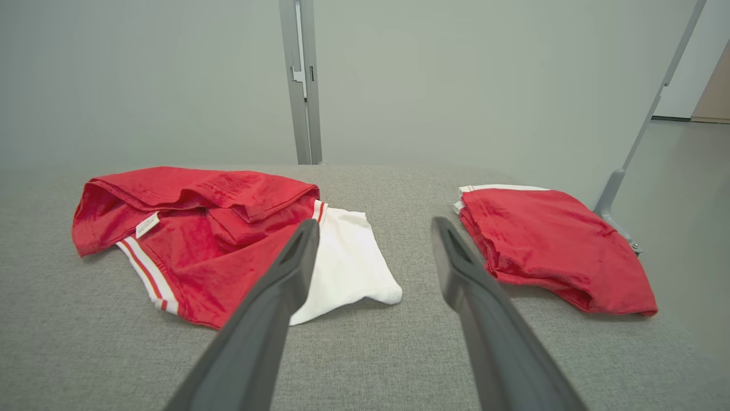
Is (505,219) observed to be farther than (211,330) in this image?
Yes

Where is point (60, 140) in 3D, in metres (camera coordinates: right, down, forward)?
(-0.875, -0.183, 0.773)

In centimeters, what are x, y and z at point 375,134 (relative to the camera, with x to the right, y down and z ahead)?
(3.7, -19.9, 81.4)

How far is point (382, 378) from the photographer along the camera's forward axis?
0.644 ft

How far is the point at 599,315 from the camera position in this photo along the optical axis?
0.243 metres

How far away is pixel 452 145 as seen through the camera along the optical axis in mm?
834

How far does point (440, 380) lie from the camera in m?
0.196

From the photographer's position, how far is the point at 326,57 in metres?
0.710

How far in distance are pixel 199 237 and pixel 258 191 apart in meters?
0.073

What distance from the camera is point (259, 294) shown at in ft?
0.239

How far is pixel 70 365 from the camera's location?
0.192 m

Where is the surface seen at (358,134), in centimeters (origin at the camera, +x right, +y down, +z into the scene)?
(-1.3, -19.9, 81.4)

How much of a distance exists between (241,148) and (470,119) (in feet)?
2.166

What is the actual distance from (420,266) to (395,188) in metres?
0.169

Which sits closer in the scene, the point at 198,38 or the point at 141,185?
the point at 141,185

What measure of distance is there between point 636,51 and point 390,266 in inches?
36.99

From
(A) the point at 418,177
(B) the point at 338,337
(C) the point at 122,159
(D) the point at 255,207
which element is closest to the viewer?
(B) the point at 338,337

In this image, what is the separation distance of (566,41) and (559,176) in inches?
15.61

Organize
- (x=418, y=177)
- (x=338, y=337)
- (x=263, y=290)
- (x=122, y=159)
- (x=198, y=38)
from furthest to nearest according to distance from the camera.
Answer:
(x=122, y=159) → (x=198, y=38) → (x=418, y=177) → (x=338, y=337) → (x=263, y=290)

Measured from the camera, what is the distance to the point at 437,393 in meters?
0.189

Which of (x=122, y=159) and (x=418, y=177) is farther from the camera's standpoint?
(x=122, y=159)

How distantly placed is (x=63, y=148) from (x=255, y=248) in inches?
38.11

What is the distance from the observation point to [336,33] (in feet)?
2.243
